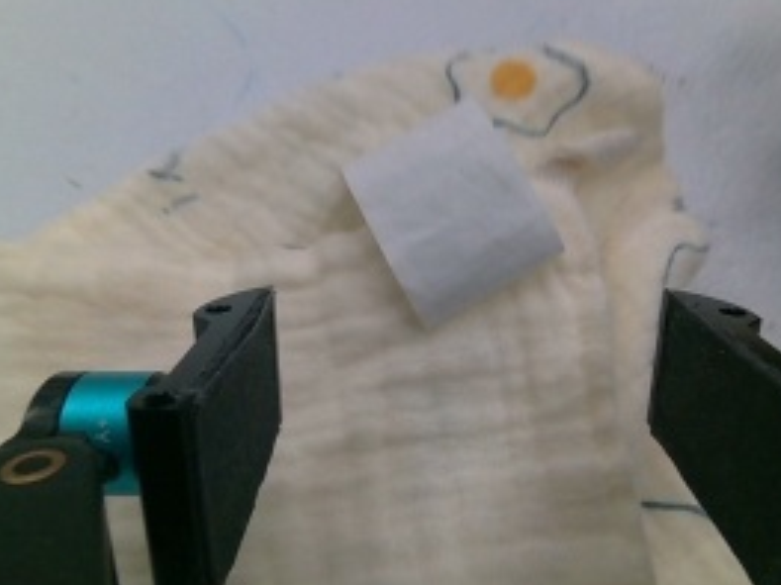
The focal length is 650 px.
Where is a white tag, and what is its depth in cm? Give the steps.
Location: (452, 209)
Opposite edges: (384, 250), (521, 172)
Size in the image = √((521 - 384)² + (250 - 172)²) = 158 px
Physical size ≈ 2.5 cm
Distance = focal length · physical size / size in the image = 650 · 2.5 / 158 = 10.3 cm
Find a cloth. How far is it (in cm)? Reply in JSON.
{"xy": [443, 541], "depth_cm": 11.9}
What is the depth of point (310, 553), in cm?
11.9
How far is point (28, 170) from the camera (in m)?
0.170
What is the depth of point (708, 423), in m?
0.084
